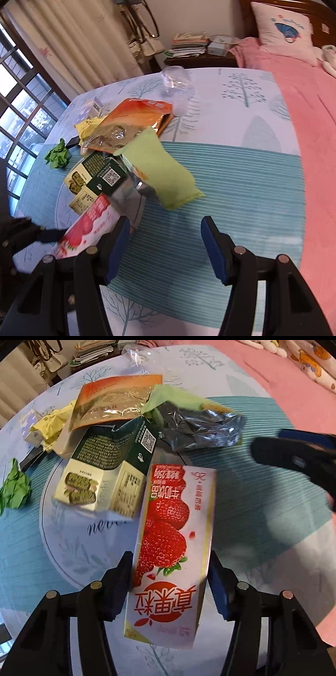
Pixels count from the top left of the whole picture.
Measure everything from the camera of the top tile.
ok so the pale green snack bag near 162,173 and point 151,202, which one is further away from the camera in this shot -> Point 151,202.
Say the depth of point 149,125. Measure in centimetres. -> ~21.4 cm.
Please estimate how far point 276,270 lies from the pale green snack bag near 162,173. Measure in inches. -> ~5.0 in.
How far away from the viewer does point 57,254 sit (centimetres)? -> ~12.7 cm.
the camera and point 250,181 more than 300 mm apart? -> Nope.
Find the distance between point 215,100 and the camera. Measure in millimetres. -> ~258 mm.
